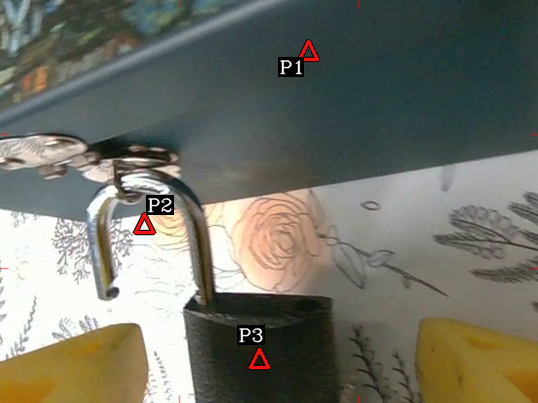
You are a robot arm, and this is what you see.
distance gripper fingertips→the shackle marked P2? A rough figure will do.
80 mm
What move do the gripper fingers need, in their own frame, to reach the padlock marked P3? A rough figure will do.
4 mm to the left, 1 mm down, 3 mm back
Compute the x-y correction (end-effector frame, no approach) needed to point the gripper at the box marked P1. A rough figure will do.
2 mm to the right, 61 mm up
